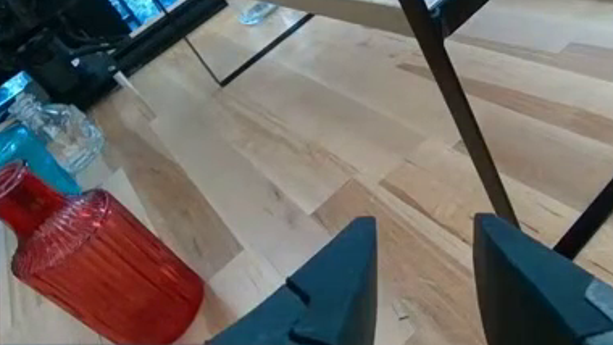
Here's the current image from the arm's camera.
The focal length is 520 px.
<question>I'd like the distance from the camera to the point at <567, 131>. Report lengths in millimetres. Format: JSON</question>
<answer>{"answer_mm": 279}</answer>
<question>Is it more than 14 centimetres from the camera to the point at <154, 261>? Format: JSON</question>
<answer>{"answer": true}</answer>
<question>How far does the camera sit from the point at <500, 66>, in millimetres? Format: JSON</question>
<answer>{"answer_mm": 350}</answer>
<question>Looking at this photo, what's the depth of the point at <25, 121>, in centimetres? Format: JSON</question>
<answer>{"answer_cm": 55.7}</answer>
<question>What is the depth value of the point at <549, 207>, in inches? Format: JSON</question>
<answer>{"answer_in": 9.9}</answer>
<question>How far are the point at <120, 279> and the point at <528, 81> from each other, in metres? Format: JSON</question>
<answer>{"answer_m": 0.271}</answer>
